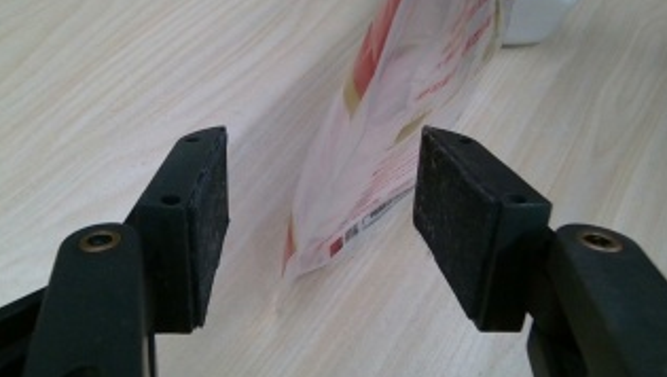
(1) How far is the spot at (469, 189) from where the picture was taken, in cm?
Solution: 8.8 cm
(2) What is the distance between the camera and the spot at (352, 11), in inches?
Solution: 12.0 in
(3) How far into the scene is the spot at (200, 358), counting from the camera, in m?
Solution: 0.186 m
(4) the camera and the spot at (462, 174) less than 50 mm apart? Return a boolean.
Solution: False
